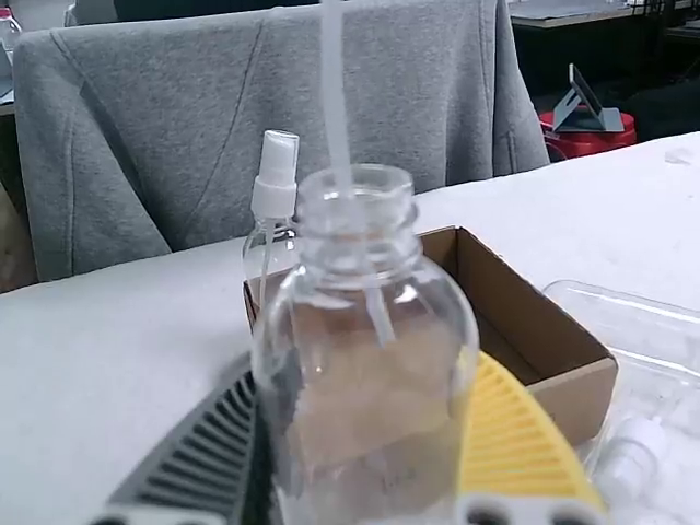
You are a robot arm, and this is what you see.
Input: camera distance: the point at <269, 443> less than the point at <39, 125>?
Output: yes
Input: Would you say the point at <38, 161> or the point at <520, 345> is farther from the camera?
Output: The more distant is the point at <38, 161>.
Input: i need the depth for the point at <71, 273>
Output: The point at <71, 273> sits about 477 millimetres away.
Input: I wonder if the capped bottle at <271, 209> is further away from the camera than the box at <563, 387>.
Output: yes
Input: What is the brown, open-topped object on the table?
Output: It is a cardboard box.
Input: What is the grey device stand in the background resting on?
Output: The stand is resting on a red container.
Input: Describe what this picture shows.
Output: A gripper with one dark and one yellow finger is at an open clear bottle with a thin translucent tube at its mouth, above a white table with a cardboard box, a spray bottle and a clear plastic tray, with grey fabric draped behind.
